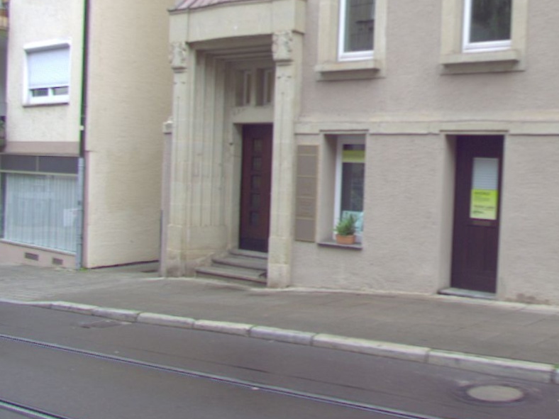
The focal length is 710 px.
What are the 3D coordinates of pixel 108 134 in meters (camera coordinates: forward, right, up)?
(16.61, -3.70, 1.64)

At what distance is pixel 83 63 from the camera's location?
16446 millimetres

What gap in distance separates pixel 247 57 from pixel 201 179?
238cm

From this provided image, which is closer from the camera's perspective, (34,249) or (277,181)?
(277,181)

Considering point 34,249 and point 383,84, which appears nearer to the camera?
point 383,84

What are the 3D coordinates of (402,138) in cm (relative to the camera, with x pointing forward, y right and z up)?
(1027, 181, 101)

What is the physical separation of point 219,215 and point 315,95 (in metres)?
3.41

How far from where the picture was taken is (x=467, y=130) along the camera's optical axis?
9.51 m

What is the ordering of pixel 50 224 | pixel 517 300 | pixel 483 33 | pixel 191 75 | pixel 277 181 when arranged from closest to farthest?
pixel 517 300
pixel 483 33
pixel 277 181
pixel 191 75
pixel 50 224

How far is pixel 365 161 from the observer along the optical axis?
11246 millimetres

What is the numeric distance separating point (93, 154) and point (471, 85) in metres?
9.55

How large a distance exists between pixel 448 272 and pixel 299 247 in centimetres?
270

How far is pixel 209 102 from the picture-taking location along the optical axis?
1369 cm

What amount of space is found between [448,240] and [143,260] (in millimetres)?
9236

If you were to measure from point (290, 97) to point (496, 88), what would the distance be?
368 centimetres

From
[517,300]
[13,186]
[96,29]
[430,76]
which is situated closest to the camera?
[517,300]

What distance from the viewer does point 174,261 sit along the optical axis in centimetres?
1373

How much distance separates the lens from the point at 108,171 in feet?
54.8

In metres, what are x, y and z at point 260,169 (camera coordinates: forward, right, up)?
(14.72, -0.35, 0.79)

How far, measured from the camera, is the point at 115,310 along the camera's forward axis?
10130 mm

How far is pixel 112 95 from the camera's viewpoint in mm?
16625

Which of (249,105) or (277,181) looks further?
(249,105)

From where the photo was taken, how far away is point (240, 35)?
12371 mm
